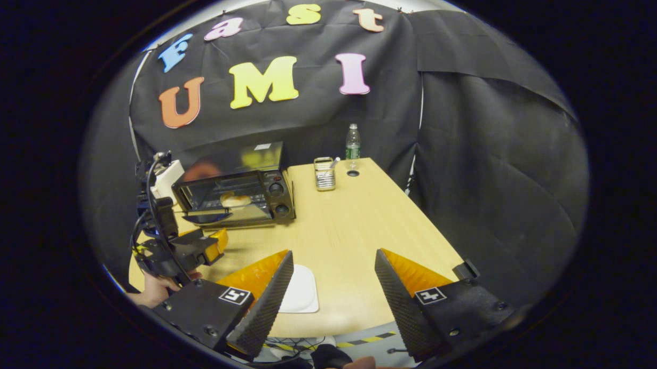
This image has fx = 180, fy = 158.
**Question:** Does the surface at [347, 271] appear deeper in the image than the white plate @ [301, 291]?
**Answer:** yes

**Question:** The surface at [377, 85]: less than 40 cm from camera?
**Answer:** no

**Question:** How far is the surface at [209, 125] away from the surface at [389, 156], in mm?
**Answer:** 1133

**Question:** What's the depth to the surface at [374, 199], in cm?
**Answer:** 57.1

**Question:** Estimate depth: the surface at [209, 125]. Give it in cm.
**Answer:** 71.7

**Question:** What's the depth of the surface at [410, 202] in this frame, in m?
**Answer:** 0.537

